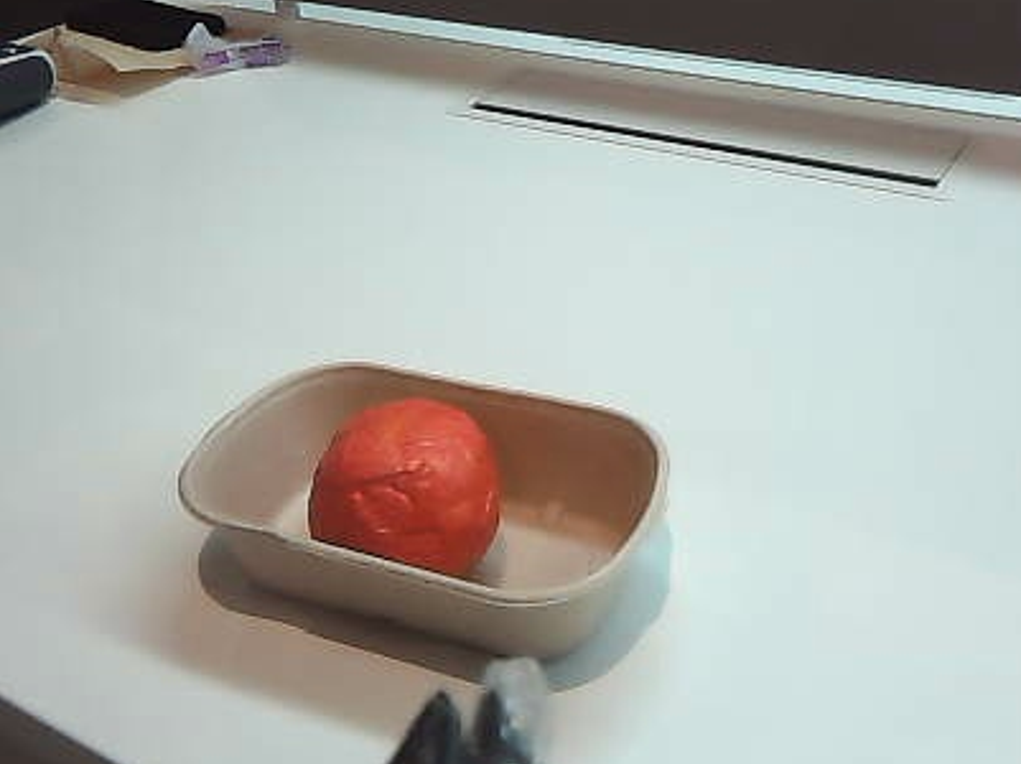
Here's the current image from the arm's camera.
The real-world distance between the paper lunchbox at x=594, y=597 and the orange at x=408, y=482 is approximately 3 in.
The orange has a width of 3 in.
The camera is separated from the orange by 16 in.
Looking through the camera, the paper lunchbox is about 16 in away.
